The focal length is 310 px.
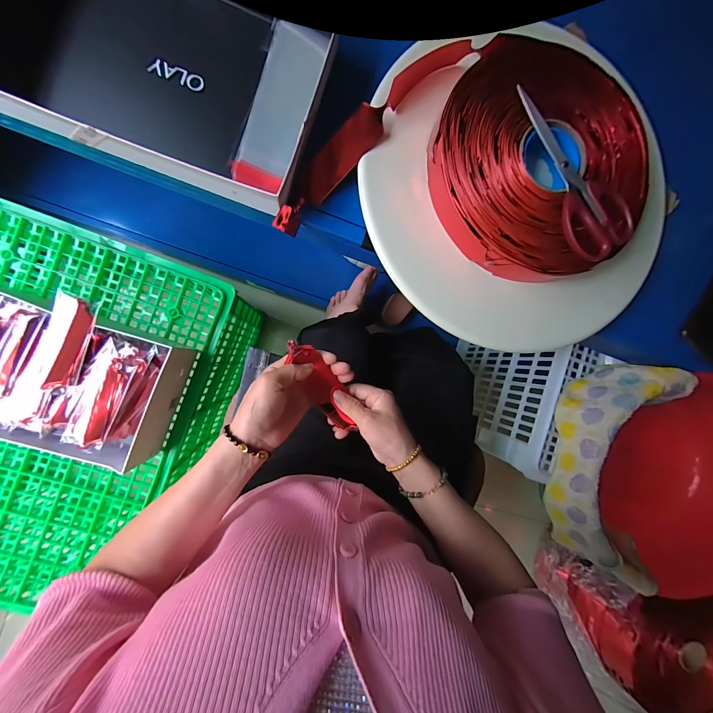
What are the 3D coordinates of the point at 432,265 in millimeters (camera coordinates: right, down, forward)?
(88, -106, 359)

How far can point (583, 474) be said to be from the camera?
1.439 feet

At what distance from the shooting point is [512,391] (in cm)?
65.4

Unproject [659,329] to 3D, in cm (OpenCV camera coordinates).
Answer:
(45.9, -4.2, 47.1)

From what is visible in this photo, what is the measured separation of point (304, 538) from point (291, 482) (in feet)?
0.434

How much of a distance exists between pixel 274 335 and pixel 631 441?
89.7 centimetres

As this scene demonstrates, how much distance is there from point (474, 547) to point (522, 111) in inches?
18.62

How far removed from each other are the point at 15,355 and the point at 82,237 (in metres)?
0.233

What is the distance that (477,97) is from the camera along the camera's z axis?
0.334 m

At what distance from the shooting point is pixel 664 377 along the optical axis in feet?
1.428

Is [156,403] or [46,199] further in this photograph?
[46,199]

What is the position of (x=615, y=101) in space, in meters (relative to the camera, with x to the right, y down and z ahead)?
(0.304, -0.299, 0.364)

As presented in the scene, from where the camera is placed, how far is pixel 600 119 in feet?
1.183

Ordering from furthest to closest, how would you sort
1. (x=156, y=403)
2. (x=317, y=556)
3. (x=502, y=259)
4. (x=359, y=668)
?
(x=156, y=403), (x=502, y=259), (x=317, y=556), (x=359, y=668)

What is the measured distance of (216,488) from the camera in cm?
30.2

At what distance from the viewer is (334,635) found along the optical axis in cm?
18.4

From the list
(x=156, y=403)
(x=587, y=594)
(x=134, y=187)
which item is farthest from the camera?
(x=587, y=594)

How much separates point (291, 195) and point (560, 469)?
1.771 feet

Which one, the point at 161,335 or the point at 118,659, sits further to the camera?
the point at 161,335

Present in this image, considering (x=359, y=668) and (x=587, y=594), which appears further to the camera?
(x=587, y=594)

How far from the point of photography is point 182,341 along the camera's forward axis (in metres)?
0.578

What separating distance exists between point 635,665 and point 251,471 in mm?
1131

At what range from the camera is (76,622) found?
0.742 feet
